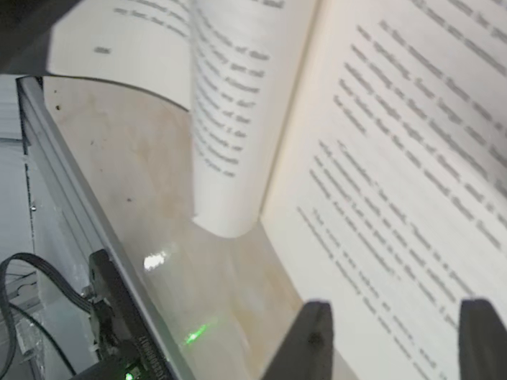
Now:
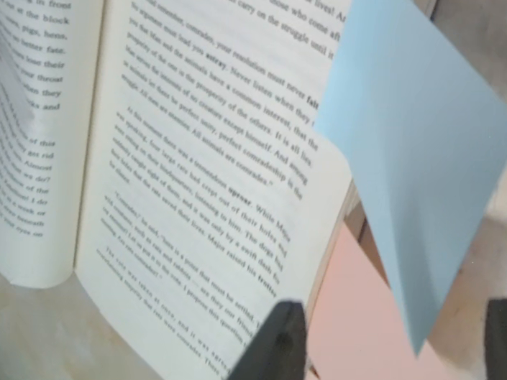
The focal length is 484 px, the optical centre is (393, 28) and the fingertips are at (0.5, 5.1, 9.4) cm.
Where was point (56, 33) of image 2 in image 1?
out of view
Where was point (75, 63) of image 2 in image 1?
out of view
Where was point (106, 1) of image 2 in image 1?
out of view
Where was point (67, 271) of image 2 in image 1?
[253, 217]
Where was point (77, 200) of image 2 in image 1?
[277, 133]
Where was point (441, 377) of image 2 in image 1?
out of view
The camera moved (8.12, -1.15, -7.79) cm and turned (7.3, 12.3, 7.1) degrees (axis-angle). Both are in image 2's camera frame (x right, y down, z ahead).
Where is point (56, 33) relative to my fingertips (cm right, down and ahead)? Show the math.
Same point in image 1: out of view, so can't triangulate
Depth ≈ 19.7 cm
Right of the camera = (x - centre x) × depth / focal length = (56 - 393) × 19.7 / 484 = -13.7 cm
Down from the camera = (y - centre y) × depth / focal length = (33 - 28) × 19.7 / 484 = 0.2 cm
Offset = (right, down, depth) - fingertips = (-13.7, 0.2, 19.7) - (0.5, 5.1, 9.4) = (-14.2, -4.9, 10.3) cm
Would closing now pinch that exact spot? no
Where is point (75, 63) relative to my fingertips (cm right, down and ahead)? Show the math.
Same point in image 1: out of view, so can't triangulate
Depth ≈ 20.6 cm
Right of the camera = (x - centre x) × depth / focal length = (75 - 393) × 20.6 / 484 = -13.5 cm
Down from the camera = (y - centre y) × depth / focal length = (63 - 28) × 20.6 / 484 = 1.5 cm
Offset = (right, down, depth) - fingertips = (-13.5, 1.5, 20.6) - (0.5, 5.1, 9.4) = (-14.0, -3.6, 11.2) cm
Would closing now pinch that exact spot? no
